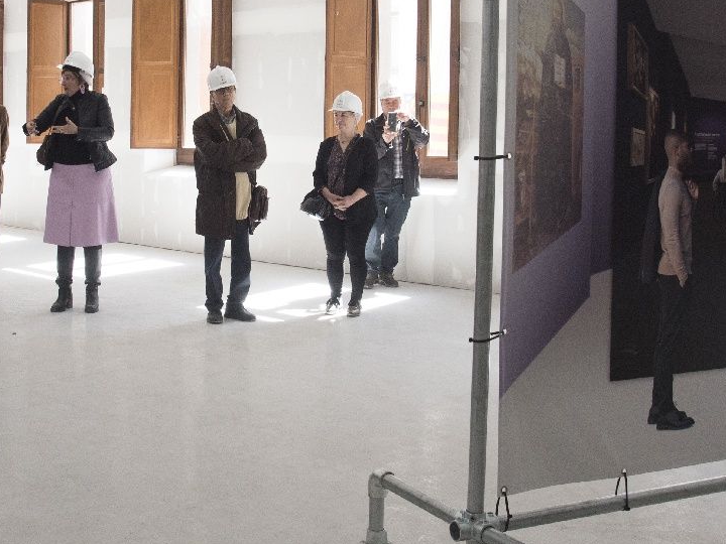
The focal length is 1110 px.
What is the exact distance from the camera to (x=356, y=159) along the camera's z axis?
655 cm

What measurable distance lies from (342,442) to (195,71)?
6.65m

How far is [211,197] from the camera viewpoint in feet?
20.9

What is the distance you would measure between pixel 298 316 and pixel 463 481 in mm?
3059

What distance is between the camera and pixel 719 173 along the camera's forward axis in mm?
2864

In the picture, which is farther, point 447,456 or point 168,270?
point 168,270

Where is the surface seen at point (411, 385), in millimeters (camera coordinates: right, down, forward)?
(212, 504, 5180)

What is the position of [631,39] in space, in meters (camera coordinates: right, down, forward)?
(0.64, -0.56, 2.69)

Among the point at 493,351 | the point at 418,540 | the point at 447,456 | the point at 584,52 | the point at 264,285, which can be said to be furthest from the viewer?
the point at 264,285

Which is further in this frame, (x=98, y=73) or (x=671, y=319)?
(x=98, y=73)

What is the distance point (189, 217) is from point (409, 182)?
2.74 m

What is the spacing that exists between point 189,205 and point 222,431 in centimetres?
569

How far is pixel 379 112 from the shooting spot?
863cm

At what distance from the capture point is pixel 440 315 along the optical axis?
6997 mm

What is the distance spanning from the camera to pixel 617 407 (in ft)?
9.21

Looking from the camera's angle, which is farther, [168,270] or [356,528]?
[168,270]

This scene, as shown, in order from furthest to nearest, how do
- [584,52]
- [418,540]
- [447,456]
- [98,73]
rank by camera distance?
[98,73], [447,456], [418,540], [584,52]

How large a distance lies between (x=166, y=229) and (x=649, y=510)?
6972 millimetres

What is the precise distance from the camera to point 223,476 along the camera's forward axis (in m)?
3.81

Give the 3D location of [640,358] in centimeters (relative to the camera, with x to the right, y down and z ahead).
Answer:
(67, 20, 282)

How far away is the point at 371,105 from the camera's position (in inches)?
343

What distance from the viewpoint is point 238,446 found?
4152 mm

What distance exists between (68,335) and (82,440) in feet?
6.44
